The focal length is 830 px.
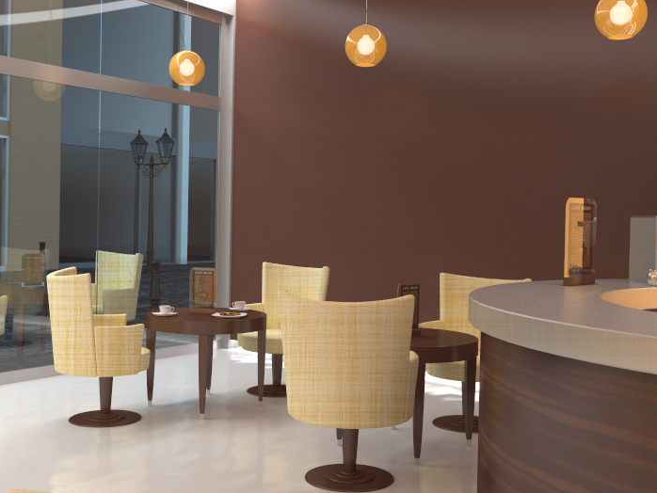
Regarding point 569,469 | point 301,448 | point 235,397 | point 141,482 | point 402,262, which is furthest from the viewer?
point 402,262

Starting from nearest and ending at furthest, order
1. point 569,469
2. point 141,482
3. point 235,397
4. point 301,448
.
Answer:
point 569,469
point 141,482
point 301,448
point 235,397

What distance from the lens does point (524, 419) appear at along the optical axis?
8.93 feet

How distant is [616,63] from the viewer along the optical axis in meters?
6.03

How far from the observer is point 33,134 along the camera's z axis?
22.7ft

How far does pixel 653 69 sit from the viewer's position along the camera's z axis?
19.0 feet

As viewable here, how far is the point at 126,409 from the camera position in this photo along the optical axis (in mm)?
5985

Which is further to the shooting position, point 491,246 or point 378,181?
point 378,181

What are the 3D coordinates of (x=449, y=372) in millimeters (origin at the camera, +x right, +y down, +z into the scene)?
(796, 826, 5503)

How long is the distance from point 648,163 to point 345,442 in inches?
119

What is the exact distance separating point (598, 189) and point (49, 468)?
4188mm

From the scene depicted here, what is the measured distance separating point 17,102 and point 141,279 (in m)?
2.03

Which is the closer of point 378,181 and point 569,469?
point 569,469

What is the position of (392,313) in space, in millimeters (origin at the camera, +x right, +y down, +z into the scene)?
(318, 332, 4126)

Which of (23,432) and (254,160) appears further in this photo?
(254,160)

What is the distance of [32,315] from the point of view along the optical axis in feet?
22.9

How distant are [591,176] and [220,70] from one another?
164 inches

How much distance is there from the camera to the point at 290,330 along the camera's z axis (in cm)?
427

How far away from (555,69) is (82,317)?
3.96 meters

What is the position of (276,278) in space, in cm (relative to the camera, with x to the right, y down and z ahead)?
(-44, 27, 704)

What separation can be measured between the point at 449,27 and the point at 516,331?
5.00 metres

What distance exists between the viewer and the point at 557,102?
6.43 metres

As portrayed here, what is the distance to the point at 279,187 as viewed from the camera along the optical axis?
841 centimetres
